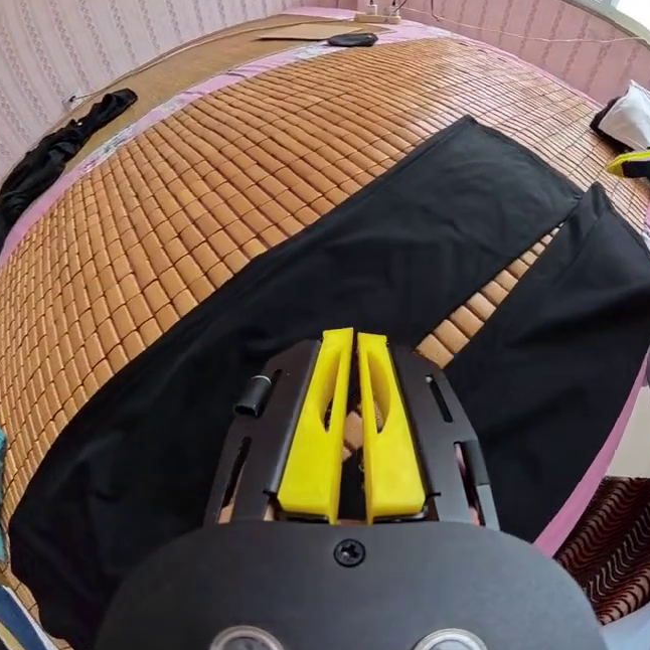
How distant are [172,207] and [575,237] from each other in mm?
603

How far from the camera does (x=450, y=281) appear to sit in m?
0.288

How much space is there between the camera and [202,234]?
35.5 centimetres

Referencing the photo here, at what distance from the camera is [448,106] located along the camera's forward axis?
453 mm

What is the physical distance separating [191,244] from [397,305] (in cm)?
27.6

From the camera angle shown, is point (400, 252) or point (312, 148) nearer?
point (400, 252)

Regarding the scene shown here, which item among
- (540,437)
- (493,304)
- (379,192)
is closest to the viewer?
(540,437)

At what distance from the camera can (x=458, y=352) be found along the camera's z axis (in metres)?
0.259

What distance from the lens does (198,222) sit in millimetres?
365

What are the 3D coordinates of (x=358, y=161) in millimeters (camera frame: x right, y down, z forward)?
(46, -249, 390)

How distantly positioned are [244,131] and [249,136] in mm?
27

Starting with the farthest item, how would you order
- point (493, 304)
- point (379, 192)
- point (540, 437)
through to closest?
point (379, 192), point (493, 304), point (540, 437)

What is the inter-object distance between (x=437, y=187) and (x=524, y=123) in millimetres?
379

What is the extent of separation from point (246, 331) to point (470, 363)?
227 mm

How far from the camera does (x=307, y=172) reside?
387 mm

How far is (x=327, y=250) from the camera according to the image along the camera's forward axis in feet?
1.040

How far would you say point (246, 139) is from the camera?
43.9 cm

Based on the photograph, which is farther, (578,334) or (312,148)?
(312,148)

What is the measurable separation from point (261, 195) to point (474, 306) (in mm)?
316

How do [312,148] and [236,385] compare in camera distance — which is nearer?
[236,385]

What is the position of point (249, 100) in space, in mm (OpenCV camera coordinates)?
(-188, -506, 519)

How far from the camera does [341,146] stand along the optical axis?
16.07 inches

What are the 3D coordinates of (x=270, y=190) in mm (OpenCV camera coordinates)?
(-82, -190, 378)
